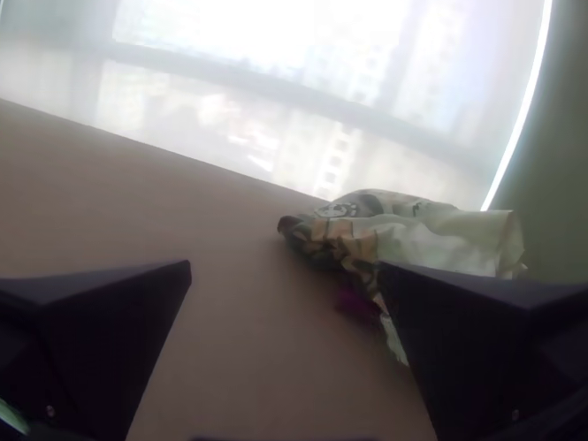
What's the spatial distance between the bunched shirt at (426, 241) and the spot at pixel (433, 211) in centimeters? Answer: 6.7
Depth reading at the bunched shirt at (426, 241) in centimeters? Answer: 30.3
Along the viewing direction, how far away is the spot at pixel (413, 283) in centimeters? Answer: 8.2
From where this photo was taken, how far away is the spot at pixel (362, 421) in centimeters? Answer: 19.2
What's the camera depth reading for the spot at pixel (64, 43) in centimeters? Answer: 66.1
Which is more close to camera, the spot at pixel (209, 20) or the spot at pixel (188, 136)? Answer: spot at pixel (209, 20)
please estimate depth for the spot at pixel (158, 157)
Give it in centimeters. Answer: 50.0
